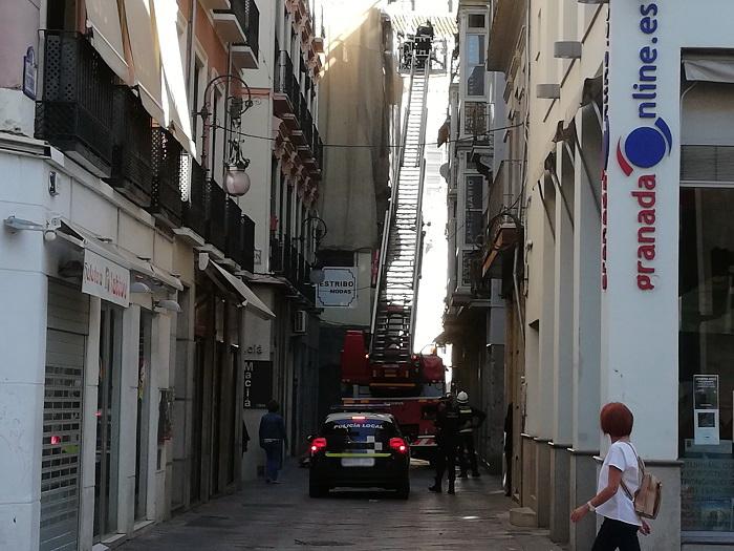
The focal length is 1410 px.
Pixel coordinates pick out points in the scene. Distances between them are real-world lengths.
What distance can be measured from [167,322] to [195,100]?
4666mm

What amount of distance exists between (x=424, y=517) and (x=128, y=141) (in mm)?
8521

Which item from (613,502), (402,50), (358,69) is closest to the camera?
(613,502)

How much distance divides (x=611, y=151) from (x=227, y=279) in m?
11.9

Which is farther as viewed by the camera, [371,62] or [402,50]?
[402,50]

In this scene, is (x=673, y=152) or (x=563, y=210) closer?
(x=673, y=152)

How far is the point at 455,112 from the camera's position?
51.4 metres

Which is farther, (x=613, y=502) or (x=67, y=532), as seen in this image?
(x=67, y=532)

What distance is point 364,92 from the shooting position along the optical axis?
2271 inches

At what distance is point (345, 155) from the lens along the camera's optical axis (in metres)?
57.2

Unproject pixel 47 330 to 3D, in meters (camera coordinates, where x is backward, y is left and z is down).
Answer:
(-13.26, 3.00, 0.51)

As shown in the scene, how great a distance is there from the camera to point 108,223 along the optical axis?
15.6m

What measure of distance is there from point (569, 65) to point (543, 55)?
3.92 meters

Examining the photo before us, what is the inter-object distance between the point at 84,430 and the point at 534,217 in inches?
398

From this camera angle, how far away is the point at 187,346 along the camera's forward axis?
22.1m

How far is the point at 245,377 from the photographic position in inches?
1325

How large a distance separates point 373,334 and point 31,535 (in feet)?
107

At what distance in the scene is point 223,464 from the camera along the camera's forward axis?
88.2ft

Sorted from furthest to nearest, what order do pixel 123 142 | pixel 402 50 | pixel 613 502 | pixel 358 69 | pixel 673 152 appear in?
pixel 402 50 → pixel 358 69 → pixel 123 142 → pixel 673 152 → pixel 613 502

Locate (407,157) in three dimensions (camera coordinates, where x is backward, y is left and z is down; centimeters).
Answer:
(-6456, -185, -537)

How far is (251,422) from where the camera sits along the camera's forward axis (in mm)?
34125

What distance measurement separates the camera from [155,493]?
64.1ft

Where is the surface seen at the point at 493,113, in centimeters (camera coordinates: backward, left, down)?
(-3769, -337, -431)
